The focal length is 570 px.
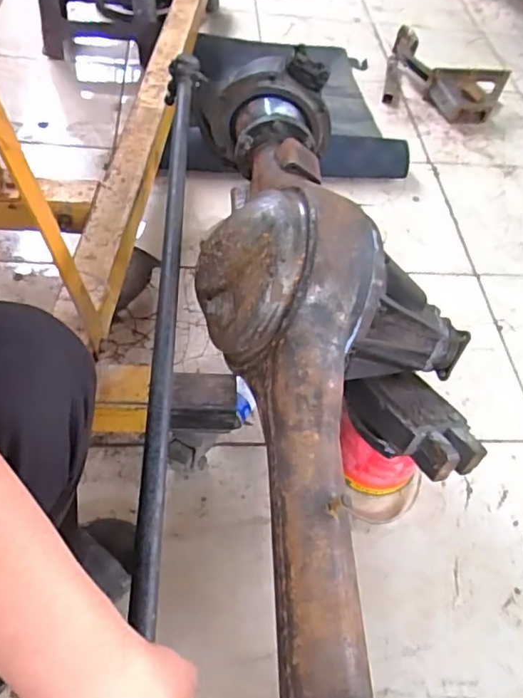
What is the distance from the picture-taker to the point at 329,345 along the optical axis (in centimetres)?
61.1

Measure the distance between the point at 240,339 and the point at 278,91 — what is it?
428mm

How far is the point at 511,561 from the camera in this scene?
2.736ft

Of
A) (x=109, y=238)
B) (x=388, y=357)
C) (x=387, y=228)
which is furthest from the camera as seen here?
(x=387, y=228)

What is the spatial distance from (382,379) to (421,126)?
2.873 feet

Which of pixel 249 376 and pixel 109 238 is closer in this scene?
pixel 249 376

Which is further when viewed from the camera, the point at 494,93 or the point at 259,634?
the point at 494,93

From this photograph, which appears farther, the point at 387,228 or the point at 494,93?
the point at 494,93

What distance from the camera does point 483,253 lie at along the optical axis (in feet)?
3.83

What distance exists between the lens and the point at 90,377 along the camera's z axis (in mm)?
436

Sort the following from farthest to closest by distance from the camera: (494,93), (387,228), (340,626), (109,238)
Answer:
(494,93), (387,228), (109,238), (340,626)

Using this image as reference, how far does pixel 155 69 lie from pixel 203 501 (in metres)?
0.90

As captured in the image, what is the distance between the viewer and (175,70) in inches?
33.76

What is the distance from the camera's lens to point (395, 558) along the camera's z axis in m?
0.83

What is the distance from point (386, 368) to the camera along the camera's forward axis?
2.532 ft

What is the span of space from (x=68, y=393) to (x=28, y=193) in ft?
1.00

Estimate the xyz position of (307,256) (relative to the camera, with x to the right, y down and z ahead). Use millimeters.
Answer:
(49, -99, 608)

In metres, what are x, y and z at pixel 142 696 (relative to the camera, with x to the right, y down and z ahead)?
(-0.064, 0.188, 0.308)

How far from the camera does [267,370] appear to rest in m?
0.64

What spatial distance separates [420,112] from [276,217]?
39.68 inches

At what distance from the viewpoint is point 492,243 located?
3.873 ft

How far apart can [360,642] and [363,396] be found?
0.35 metres

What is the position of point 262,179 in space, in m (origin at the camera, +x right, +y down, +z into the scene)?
(0.002, -0.237, 0.793)
